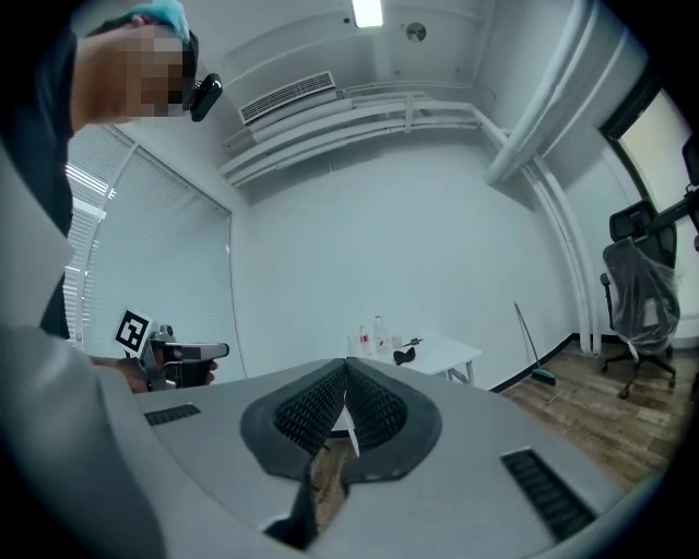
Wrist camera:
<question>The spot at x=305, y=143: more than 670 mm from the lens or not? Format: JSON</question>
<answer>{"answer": true}</answer>
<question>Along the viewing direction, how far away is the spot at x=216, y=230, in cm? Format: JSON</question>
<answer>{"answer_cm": 128.6}</answer>
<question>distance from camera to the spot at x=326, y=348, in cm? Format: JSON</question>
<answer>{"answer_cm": 137.0}</answer>
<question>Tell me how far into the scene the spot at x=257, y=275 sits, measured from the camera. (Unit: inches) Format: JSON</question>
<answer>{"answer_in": 64.0}</answer>
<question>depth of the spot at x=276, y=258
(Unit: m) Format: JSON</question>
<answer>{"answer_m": 1.628}</answer>
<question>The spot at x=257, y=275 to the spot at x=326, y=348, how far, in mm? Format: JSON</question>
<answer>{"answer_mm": 1036}</answer>
